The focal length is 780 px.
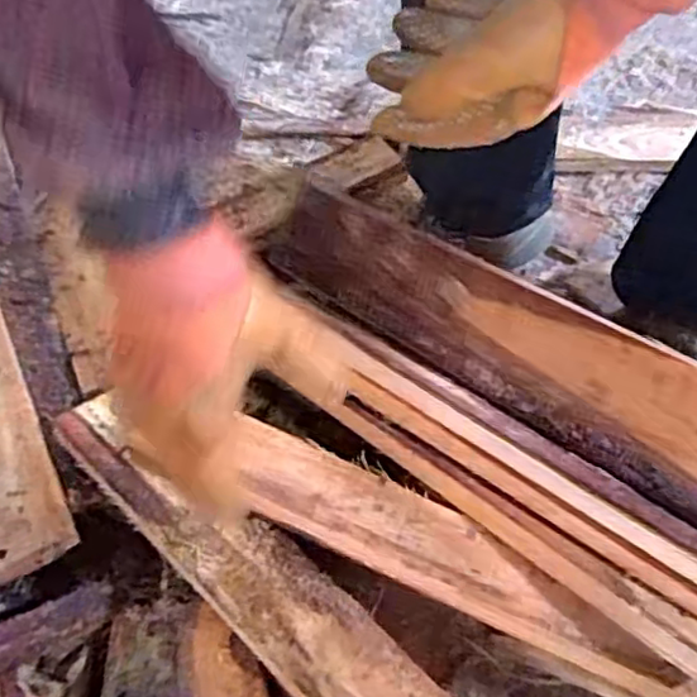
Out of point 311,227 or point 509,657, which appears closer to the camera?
point 509,657

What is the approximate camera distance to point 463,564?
0.51 metres

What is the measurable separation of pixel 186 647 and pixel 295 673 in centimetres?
7.9

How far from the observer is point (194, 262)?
39.7 cm

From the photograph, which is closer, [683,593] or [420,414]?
[683,593]

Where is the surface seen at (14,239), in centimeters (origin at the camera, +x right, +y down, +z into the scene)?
(-29.7, -9.6, 73.7)

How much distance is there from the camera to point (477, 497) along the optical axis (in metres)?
0.56

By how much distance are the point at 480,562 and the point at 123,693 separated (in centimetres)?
25.9

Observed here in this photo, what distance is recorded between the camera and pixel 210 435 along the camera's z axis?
40.8cm

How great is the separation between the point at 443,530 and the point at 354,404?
12.4 cm

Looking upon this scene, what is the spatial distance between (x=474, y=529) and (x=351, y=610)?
0.11 m

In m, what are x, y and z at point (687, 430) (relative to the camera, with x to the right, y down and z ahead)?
(0.199, 0.049, 0.440)

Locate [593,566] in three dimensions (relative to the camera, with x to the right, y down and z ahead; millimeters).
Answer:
(169, 149, 514)

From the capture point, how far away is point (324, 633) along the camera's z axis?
48.1cm

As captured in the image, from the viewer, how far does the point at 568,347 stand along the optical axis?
0.49 meters

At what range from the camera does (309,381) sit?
61.3 cm

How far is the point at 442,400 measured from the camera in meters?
0.59

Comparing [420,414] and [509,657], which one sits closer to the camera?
[509,657]

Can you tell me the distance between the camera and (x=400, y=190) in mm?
784

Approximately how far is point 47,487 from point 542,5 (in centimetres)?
43.3

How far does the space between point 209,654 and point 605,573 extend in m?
0.26
